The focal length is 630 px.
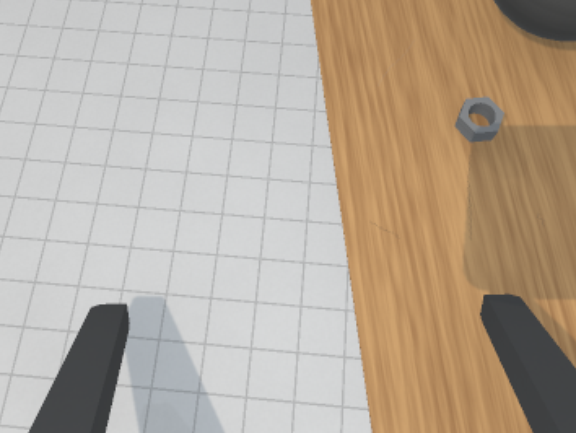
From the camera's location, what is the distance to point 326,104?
0.159 meters

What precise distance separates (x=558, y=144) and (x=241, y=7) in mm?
90

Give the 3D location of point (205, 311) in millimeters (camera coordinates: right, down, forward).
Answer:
(-18, 21, 140)

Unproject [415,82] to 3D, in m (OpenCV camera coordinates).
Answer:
(0.033, -0.035, 0.162)

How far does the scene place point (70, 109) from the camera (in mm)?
158

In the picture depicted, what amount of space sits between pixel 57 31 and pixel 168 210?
0.062 m

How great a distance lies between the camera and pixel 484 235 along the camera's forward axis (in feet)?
0.483

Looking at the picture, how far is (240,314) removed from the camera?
14.0 cm

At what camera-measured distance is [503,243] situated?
0.481 ft

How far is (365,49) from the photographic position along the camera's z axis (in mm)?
165

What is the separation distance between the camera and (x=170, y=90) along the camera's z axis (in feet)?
0.525

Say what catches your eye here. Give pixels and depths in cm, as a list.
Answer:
- nut (482,109): 15.6 cm

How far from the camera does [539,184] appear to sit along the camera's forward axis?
0.152 metres
